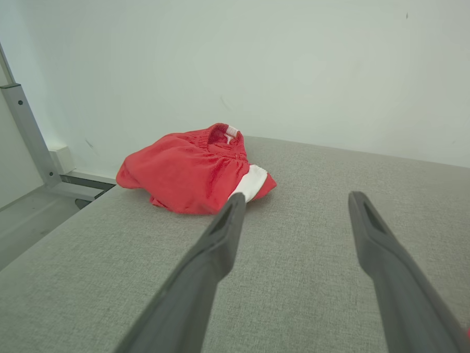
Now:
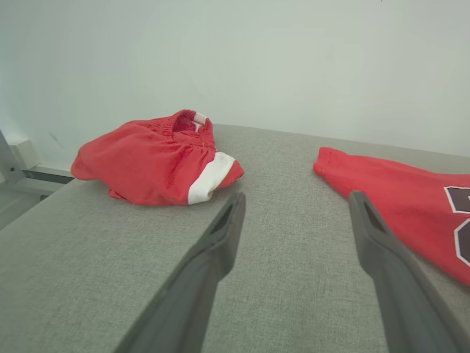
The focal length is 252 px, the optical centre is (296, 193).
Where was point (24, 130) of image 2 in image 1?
[63, 137]
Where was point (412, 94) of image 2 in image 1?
[437, 108]
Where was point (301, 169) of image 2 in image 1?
[329, 182]
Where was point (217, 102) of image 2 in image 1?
[244, 115]
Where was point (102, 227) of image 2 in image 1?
[146, 233]
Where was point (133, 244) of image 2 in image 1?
[174, 250]
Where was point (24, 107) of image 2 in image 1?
[64, 116]
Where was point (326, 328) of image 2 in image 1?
[359, 338]
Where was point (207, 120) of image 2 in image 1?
[238, 133]
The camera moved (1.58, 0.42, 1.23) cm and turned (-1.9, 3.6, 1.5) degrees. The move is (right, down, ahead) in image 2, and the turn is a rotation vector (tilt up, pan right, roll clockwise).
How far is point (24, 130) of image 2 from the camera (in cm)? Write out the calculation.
Match in image 1: (63, 137)
Lens distortion: too large to triangulate
Depth ≈ 68.9 cm
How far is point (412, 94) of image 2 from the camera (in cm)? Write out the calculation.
Match in image 1: (437, 108)
Lens distortion: small
With the camera's turn undone = (437, 108) rotated by (1.9, -3.6, -1.5) degrees = (416, 98)
Shift in x = 416 - 412 = 4 px, too small to triangulate
Depth ≈ 57.4 cm
